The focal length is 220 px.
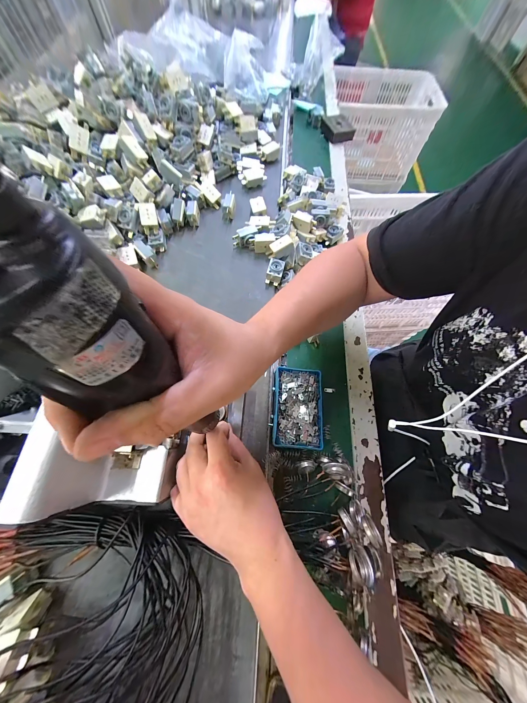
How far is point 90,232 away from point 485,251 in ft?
1.641

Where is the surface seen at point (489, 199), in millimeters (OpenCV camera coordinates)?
(180, -122, 178)

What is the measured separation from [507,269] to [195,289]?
0.393 metres

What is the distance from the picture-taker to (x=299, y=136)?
0.606 metres

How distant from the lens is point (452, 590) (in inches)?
24.29

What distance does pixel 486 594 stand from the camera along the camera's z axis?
60.7cm

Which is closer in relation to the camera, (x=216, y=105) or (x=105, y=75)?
(x=105, y=75)

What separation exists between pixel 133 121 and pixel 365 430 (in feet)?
2.163

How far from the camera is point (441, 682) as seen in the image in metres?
0.580

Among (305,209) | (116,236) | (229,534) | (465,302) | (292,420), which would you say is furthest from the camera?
(305,209)

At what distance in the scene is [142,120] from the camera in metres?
0.403

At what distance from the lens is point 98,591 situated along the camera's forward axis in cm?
24.3

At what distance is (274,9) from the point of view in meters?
0.742

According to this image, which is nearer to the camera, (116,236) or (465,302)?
(465,302)

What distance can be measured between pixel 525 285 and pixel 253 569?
33.5 centimetres

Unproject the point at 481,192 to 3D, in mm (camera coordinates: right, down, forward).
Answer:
(180, -132, 185)

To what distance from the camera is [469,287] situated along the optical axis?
219 mm

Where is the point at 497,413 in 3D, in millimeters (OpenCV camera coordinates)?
(198, 53, 189)

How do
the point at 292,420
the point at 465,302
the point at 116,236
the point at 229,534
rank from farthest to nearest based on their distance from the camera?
1. the point at 116,236
2. the point at 292,420
3. the point at 465,302
4. the point at 229,534

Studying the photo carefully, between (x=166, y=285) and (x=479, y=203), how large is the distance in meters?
0.412

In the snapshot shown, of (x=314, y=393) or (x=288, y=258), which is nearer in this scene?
(x=314, y=393)

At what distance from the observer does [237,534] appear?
190mm

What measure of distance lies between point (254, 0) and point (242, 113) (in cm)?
76.0
